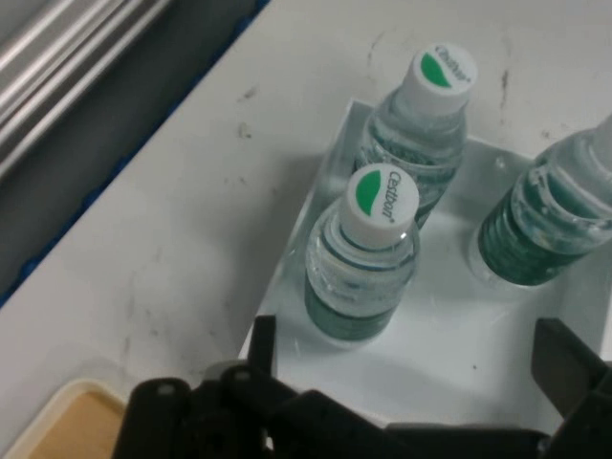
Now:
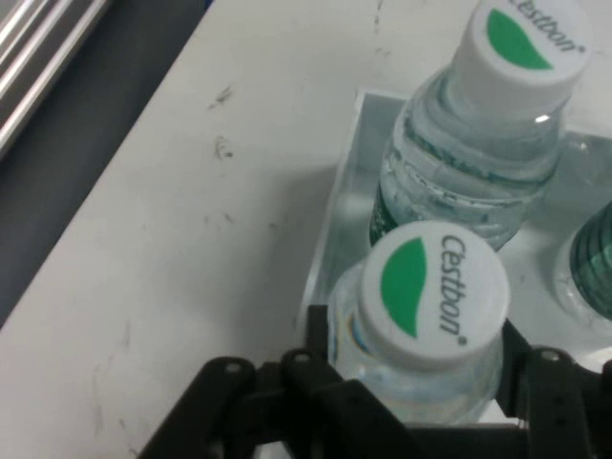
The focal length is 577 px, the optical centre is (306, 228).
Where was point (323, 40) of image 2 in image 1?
[328, 64]
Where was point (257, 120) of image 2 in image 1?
[272, 115]
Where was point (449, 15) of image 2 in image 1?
hidden
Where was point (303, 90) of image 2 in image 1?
[309, 98]
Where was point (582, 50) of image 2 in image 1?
[469, 80]
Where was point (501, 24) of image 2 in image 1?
[429, 62]
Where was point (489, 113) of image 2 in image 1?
[419, 110]
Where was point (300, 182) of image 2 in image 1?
[298, 163]
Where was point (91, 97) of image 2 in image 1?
[131, 84]
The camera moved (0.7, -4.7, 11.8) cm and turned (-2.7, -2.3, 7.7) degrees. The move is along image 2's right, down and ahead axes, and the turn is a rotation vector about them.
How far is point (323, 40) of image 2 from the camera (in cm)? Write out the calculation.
In image 1: (328, 64)
Lens distortion: small
Without the rotation = (328, 64) rotated by (2.7, 2.3, -7.7) degrees = (327, 31)
Shift in y = 31 - 40 = -9 px, too small to triangulate
Depth by eye ≈ 37.6 cm
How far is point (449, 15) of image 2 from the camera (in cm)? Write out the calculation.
In image 1: hidden, so can't triangulate
Depth by eye ≈ 37.8 cm
